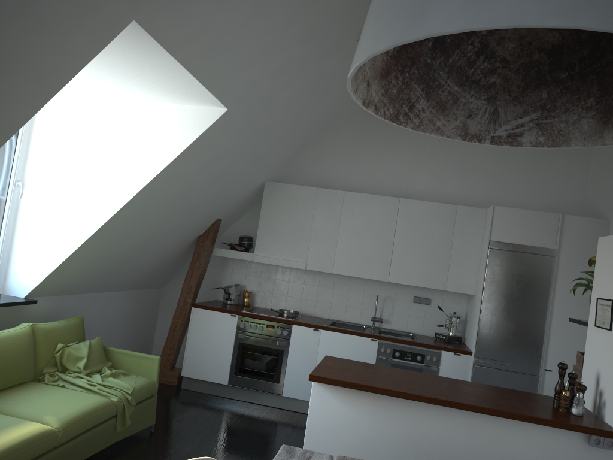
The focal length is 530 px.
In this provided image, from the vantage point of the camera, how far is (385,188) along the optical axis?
6172 mm

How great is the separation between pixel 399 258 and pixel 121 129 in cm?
306

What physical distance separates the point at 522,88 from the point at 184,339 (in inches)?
225

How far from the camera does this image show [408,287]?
604cm

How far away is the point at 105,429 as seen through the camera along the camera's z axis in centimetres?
357

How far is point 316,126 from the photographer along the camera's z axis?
222 inches

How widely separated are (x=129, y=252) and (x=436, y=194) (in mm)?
3393

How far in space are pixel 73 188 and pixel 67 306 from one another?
3.91ft

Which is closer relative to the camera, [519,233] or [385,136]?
[519,233]

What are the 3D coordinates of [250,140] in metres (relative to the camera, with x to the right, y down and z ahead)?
(-0.50, -0.80, 4.72)

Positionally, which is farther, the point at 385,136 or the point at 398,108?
the point at 385,136

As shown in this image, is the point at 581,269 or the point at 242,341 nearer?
the point at 581,269

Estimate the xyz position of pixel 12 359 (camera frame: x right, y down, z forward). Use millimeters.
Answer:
(-1923, 849, 3476)

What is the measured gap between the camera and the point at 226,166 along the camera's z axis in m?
4.81

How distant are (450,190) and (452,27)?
17.9ft

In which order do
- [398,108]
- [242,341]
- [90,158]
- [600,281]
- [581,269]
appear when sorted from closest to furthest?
[398,108] < [600,281] < [90,158] < [581,269] < [242,341]

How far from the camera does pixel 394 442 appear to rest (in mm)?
3028

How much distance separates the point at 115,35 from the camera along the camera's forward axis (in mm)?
2540

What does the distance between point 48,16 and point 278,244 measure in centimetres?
389

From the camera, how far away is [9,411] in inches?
123

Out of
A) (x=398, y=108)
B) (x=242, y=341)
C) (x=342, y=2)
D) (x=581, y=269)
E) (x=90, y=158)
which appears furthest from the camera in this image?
(x=242, y=341)

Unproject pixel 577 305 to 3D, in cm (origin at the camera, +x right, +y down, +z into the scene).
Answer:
(257, 72, 503)

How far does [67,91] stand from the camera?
13.5ft
